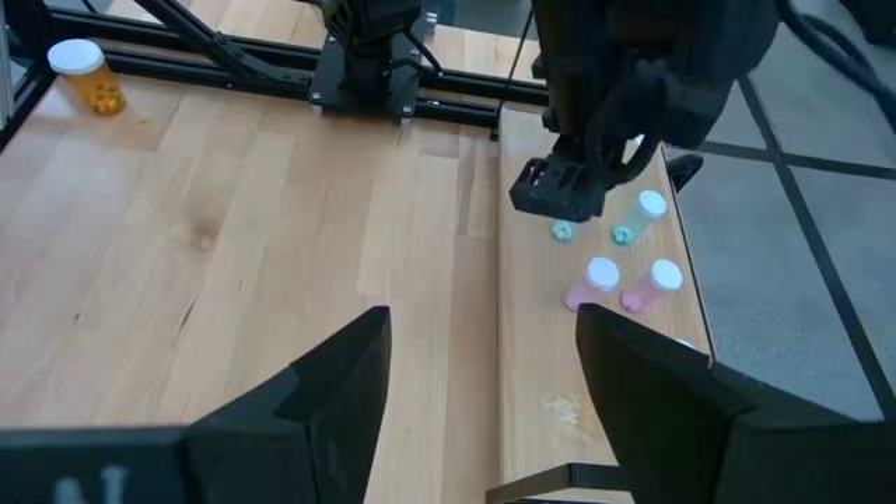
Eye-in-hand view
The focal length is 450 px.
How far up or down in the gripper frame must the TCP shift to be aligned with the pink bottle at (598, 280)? 9.5 cm down
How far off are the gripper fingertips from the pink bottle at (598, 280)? 27.4 cm
